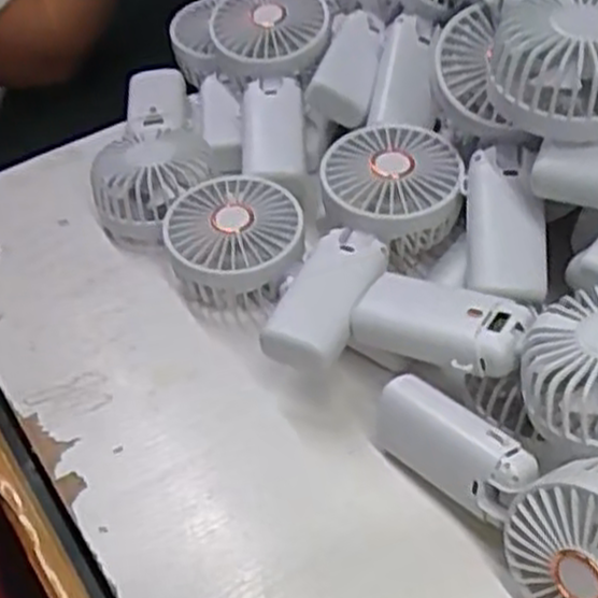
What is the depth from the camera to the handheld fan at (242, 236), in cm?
57.6
